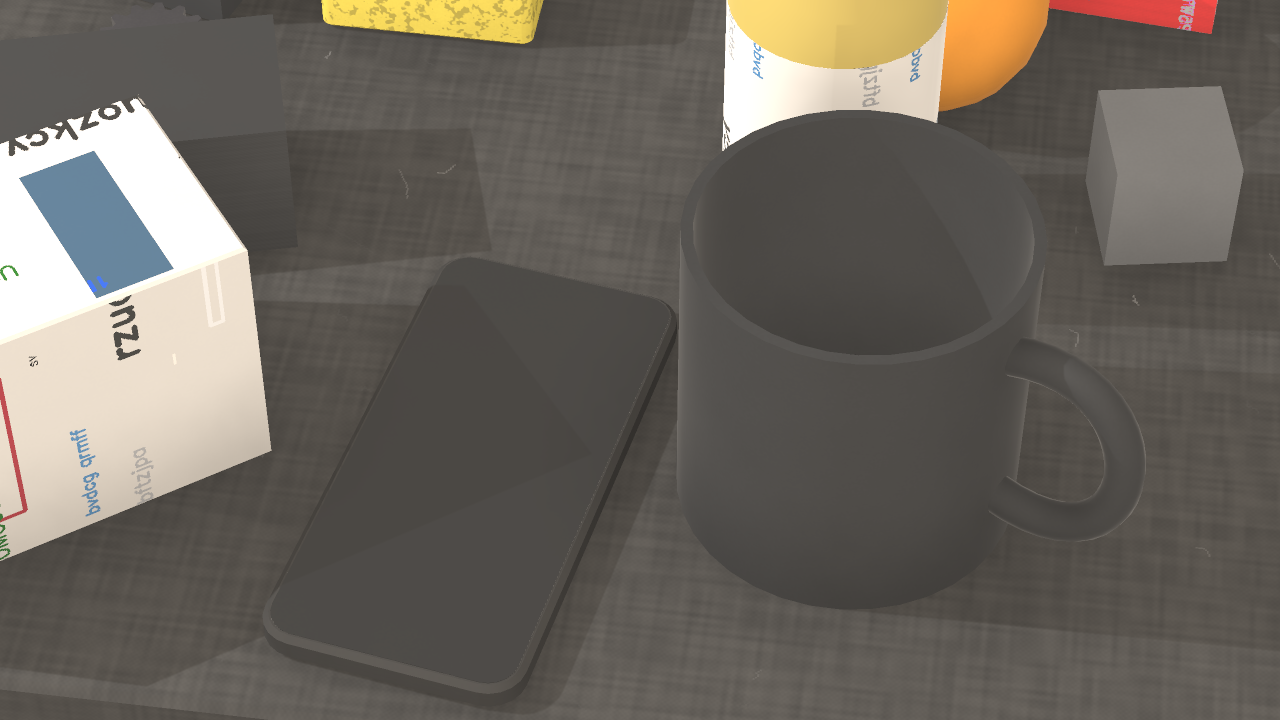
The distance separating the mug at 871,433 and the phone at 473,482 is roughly 4.6 inches.
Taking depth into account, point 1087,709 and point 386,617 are 6.8 inches apart.
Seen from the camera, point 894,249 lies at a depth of 32.7 inches.
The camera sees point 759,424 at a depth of 30.2 inches.
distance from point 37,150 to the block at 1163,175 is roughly 11.7 inches
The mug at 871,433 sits 29.8 inches from the camera.
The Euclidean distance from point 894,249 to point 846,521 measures 3.3 inches.
